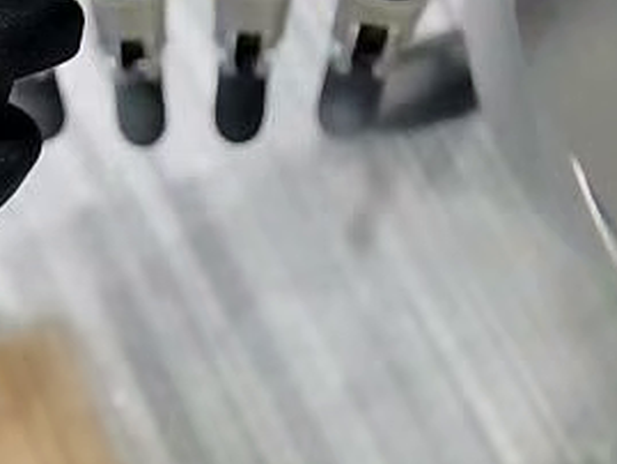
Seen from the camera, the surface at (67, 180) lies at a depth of 63 centimeters.
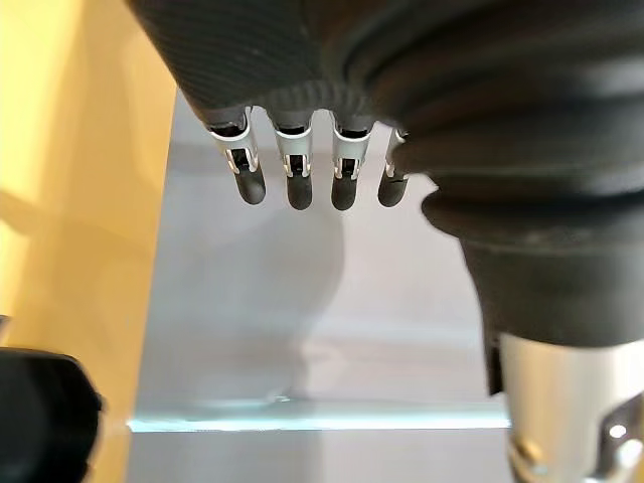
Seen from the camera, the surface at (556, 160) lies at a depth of 5 centimeters.
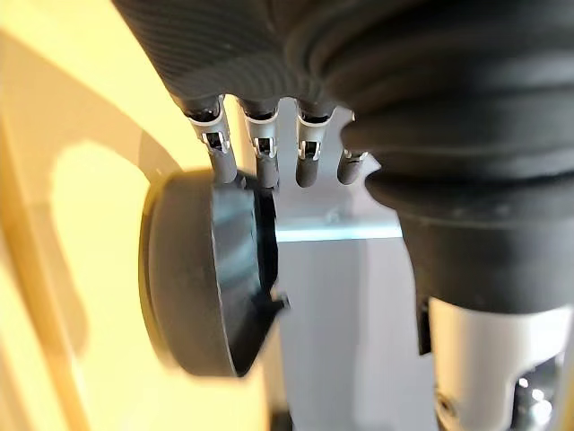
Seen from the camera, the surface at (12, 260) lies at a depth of 10 centimeters.
